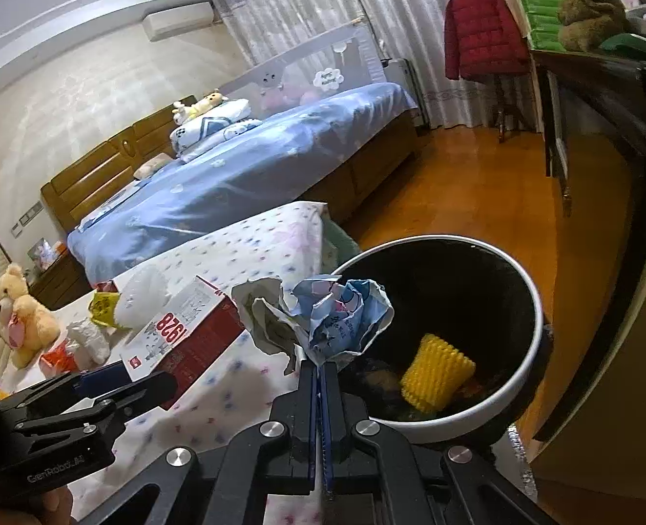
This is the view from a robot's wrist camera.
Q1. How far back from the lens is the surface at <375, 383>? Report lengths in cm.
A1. about 29.8 cm

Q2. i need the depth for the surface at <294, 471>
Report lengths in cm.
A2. about 6.3 cm

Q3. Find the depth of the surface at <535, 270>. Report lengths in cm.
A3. about 76.5 cm

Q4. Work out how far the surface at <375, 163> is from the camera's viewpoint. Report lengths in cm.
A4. about 137.9 cm

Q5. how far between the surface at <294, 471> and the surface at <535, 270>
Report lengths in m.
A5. about 0.968 m

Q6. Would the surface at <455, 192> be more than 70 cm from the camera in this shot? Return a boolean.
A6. true

